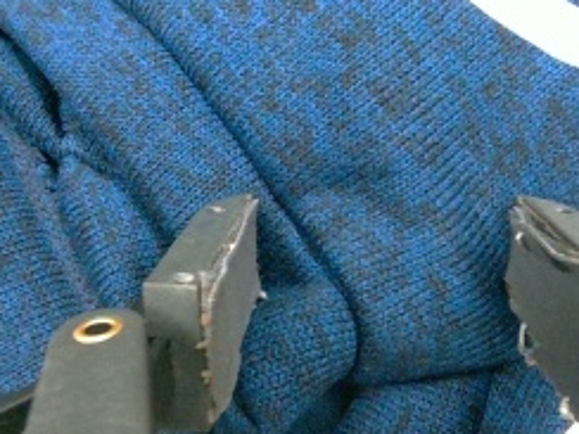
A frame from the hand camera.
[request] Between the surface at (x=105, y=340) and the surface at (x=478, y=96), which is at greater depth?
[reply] The surface at (x=478, y=96).
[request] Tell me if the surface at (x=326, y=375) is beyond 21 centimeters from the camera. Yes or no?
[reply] No.
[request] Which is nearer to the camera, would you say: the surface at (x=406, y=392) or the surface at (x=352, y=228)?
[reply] The surface at (x=406, y=392).
